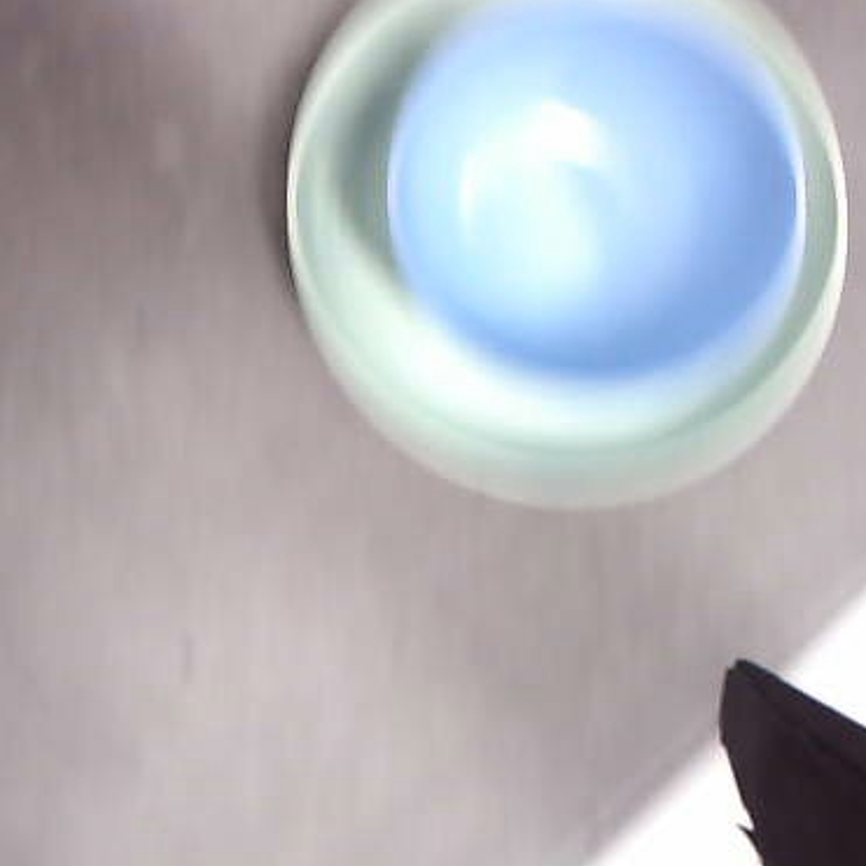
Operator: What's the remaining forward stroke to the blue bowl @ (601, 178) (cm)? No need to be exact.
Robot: 30 cm in the pointing direction.
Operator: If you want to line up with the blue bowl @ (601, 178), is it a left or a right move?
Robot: My answer: right.
